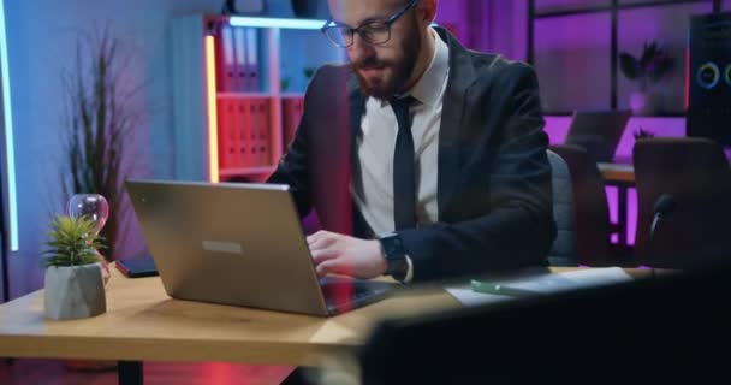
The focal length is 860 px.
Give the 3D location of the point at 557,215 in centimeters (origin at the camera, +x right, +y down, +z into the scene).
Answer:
(42, 5, 191)

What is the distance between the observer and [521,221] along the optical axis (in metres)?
1.58

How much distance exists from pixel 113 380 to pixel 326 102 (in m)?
2.01

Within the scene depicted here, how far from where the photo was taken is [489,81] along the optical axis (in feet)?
5.69

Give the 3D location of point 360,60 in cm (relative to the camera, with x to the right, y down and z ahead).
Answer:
(-1, -26, 169)

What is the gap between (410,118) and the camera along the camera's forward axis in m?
1.79

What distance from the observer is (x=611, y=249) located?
409cm

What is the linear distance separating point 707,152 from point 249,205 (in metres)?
2.75

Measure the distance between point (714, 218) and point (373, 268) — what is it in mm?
2639

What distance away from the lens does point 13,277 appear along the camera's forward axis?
391 centimetres

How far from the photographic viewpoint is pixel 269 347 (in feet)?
3.76

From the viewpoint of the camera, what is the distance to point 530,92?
69.1 inches

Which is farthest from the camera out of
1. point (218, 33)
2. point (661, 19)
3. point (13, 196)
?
point (661, 19)

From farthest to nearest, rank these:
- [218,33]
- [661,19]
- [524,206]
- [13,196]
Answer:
1. [661,19]
2. [218,33]
3. [13,196]
4. [524,206]

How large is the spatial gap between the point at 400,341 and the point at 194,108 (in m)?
4.28

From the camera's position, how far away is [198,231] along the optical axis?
1.29 m

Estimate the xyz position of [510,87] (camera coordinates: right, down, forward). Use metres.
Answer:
(0.29, -0.21, 1.72)

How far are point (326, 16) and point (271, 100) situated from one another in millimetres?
626

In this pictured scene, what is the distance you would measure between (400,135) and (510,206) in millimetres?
266

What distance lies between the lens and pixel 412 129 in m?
1.78

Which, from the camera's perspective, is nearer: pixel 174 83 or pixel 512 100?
pixel 512 100

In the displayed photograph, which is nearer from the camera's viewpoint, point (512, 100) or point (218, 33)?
point (512, 100)
